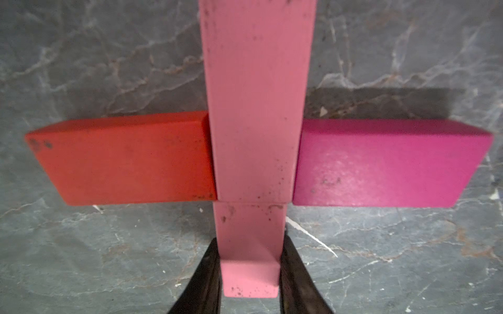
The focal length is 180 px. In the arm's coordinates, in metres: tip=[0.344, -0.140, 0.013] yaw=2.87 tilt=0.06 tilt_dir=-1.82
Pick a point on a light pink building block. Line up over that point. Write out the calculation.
Light pink building block: at (250, 279)
Where the gripper would land: (251, 249)
Offset right in the picture ≈ 0.000 m
Offset up in the picture ≈ -0.003 m
Picture right, in the arm's axes = (cos(yaw), sin(yaw)) = (cos(2.87), sin(2.87)) = (-0.963, 0.268)
Picture up, in the arm's axes = (-sin(yaw), cos(yaw)) = (-0.268, -0.963)
Move = offset right × picture right + offset up × picture up = 0.000 × (-0.963, 0.268) + (-0.003) × (-0.268, -0.963) = (0.001, 0.003) m
New position = tip + move = (0.344, -0.140) + (0.001, 0.003) = (0.345, -0.137) m
Length of the move = √(0.001² + 0.003²) = 0.003 m
Already lined up (within 0.02 m)? 0.003 < 0.02, so yes
